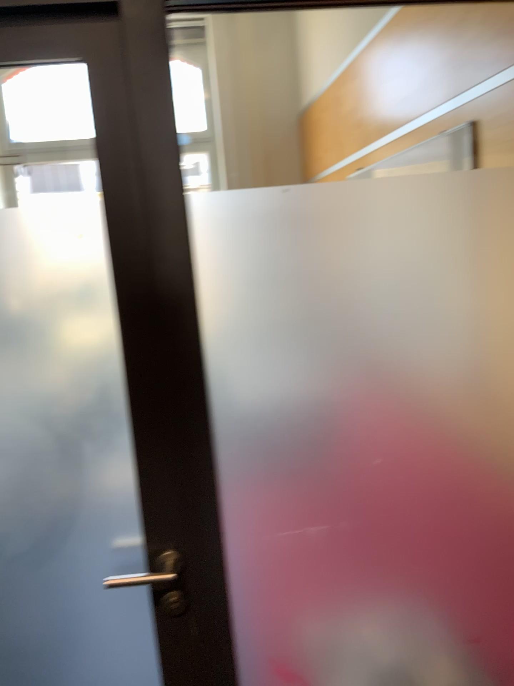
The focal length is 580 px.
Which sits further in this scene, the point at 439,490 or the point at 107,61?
the point at 439,490

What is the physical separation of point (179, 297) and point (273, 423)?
317 mm

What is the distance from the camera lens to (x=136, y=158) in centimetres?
104

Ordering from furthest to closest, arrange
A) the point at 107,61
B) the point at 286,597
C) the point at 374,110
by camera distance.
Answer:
1. the point at 374,110
2. the point at 286,597
3. the point at 107,61

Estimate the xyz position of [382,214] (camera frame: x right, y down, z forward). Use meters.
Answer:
(0.25, -0.24, 1.13)

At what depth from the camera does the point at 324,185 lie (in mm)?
1149

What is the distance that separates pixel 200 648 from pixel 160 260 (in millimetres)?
797

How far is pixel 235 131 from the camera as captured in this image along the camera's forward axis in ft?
15.5

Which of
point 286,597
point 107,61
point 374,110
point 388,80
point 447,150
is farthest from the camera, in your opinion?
point 374,110

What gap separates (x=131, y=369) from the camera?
1.11 m

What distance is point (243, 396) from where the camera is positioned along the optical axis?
3.75 feet

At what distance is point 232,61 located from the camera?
468 cm

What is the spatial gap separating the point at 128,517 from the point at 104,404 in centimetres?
24

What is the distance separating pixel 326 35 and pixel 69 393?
340cm

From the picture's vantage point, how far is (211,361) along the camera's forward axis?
3.69ft

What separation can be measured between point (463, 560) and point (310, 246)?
2.51 ft

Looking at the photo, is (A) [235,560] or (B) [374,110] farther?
(B) [374,110]

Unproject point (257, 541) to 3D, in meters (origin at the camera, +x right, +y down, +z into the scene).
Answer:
(0.00, 0.42, 1.19)

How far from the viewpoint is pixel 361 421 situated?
1181 mm

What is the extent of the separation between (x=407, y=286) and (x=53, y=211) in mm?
696

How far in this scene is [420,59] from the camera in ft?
7.84

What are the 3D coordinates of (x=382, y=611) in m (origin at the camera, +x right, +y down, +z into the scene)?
(0.27, 0.60, 1.25)

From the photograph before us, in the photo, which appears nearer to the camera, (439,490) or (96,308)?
(96,308)
